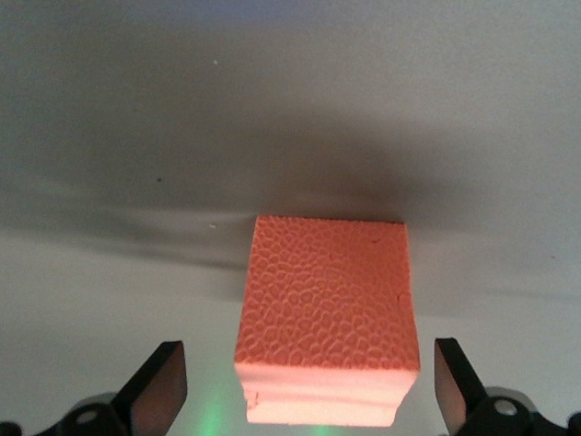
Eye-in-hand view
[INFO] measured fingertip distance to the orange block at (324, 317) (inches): 1.2
